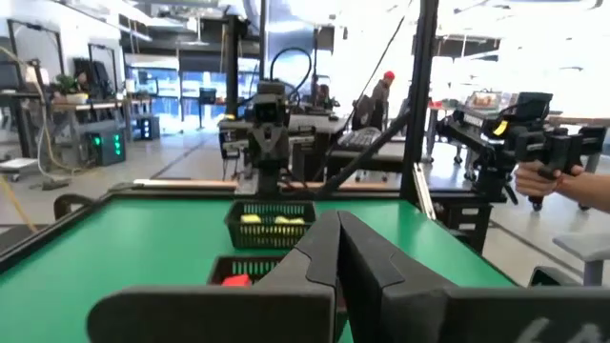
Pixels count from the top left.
Query: Which is nearest the camera out of the surface at (185, 197) and the surface at (479, 189)?
Result: That would be the surface at (185, 197).
Query: Which is nearest the camera out of the surface at (251, 230) and the surface at (176, 152)?
Result: That would be the surface at (251, 230).
Query: Which is nearest the camera out of the surface at (550, 35) and the surface at (430, 47)?
Result: That would be the surface at (430, 47).
Query: Report the depth value at the surface at (171, 215).
Result: Around 66.5 centimetres.
Query: Based on this photo, what's the distance between the surface at (550, 35) and the surface at (171, 215)?
Result: My estimate is 555.8 centimetres.
Query: Kindly provide the distance between the surface at (251, 230) and the surface at (176, 152).
Result: They're about 493.4 centimetres apart.
Query: Not the pixel distance, the real one: how far is the surface at (185, 197) from the surface at (479, 189)?
Result: Around 81.5 centimetres, point to point.
